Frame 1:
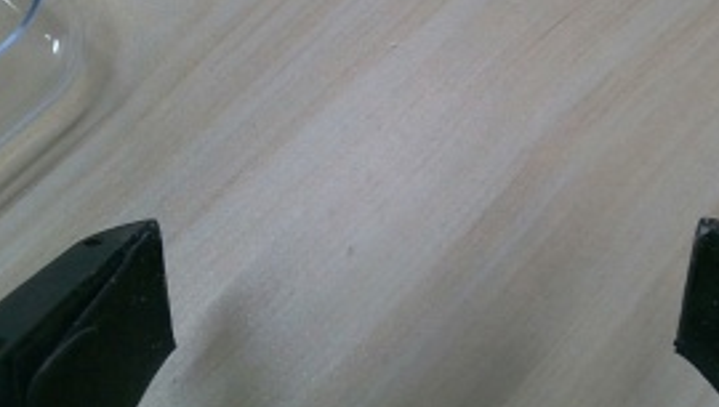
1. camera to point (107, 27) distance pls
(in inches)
~5.7 inches
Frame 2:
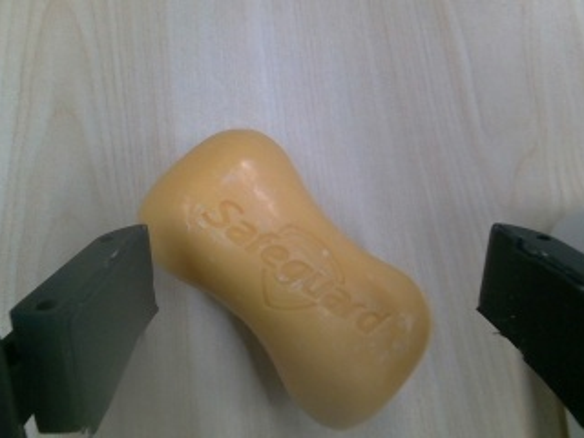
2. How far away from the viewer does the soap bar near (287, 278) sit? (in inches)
~4.1 inches
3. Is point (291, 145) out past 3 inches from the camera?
yes
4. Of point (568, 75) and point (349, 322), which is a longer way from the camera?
point (568, 75)
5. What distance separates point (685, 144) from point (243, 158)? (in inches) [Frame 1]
~4.2 inches
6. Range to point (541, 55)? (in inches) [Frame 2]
~6.9 inches
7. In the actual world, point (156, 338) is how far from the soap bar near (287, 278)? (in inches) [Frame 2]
~2.1 inches
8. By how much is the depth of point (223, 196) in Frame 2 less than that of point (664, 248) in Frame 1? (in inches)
1.0 inches
